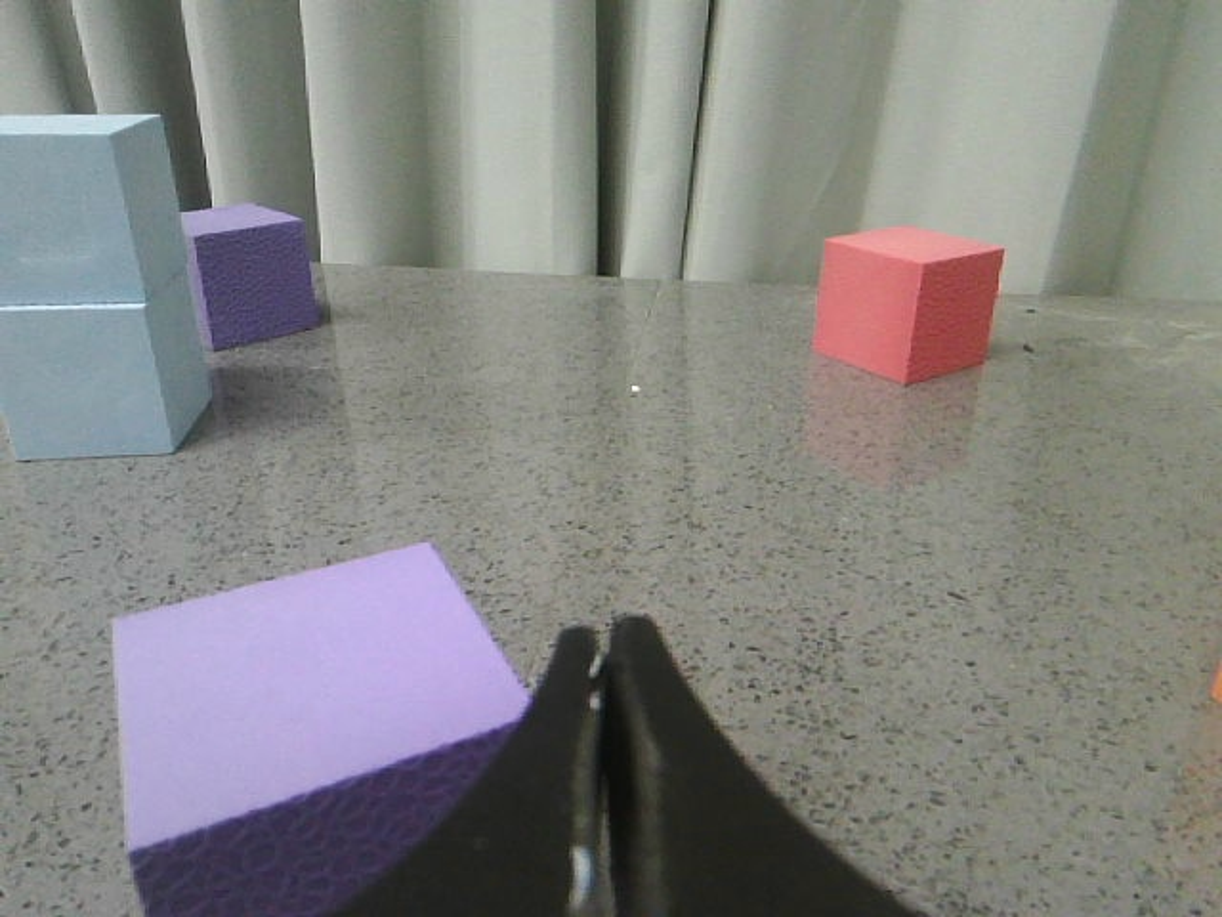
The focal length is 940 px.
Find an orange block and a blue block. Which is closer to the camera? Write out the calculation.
Orange block: at (905, 291), depth ≈ 44.1 cm
Blue block: at (90, 234), depth ≈ 34.0 cm
Compare the depths: 34.0 < 44.1
Closer to the camera: blue block
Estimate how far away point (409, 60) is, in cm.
62.4
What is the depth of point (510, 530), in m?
0.33
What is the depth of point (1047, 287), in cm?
60.0
